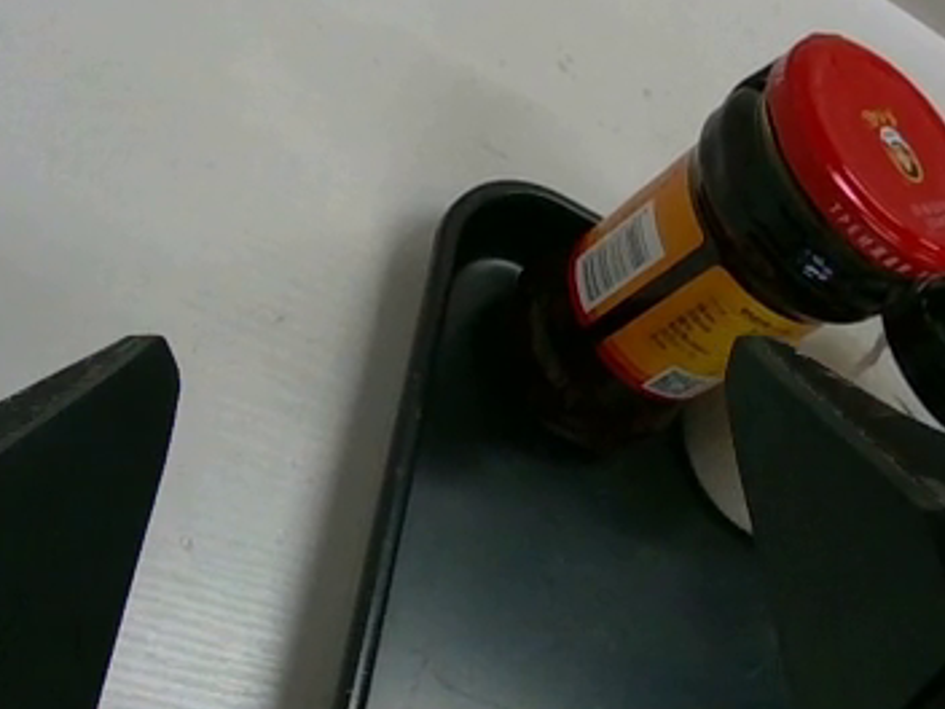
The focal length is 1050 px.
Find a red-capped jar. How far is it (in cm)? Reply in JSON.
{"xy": [825, 189], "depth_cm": 23.1}
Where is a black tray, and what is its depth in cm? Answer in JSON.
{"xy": [562, 696], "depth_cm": 28.5}
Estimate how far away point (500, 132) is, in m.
0.382
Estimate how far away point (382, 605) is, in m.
0.244
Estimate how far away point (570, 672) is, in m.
0.289
